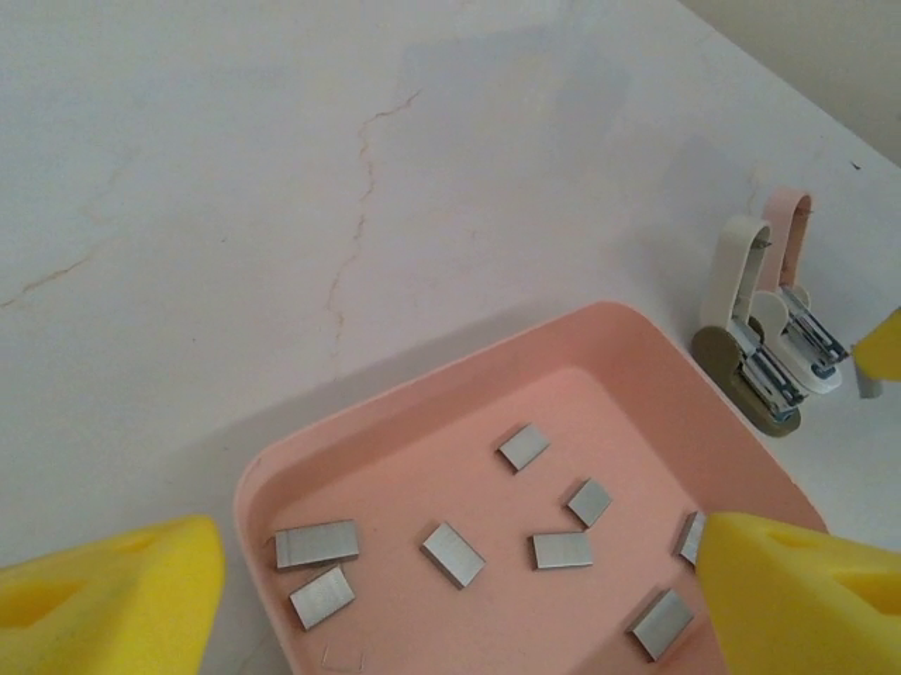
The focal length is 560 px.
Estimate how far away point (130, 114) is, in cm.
28.5
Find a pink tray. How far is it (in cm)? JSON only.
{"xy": [404, 463], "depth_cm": 21.5}
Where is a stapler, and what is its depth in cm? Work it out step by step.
Pixel: (729, 350)
Edges: (719, 236), (759, 428)
Span in pixels = √((759 - 719)² + (428 - 236)²) = 196 px
Physical span ≈ 9.8 cm
Distance = focal length × physical span / span in pixels = 560 × 9.8 / 196 = 28.0 cm
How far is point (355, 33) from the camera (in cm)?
38.9
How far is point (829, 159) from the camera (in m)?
0.479
